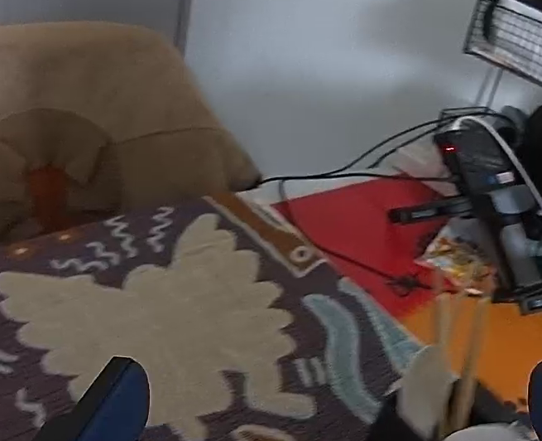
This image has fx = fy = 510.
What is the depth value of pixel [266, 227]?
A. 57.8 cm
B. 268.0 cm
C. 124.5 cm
A. 57.8 cm
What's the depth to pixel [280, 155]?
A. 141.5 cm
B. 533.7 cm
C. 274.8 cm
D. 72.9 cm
A. 141.5 cm
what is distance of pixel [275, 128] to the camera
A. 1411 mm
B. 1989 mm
A. 1411 mm
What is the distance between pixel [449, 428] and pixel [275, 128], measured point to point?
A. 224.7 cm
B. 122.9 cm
B. 122.9 cm
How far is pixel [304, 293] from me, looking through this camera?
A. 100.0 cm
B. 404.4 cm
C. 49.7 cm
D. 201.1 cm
C. 49.7 cm
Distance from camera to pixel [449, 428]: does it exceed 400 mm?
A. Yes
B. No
B. No
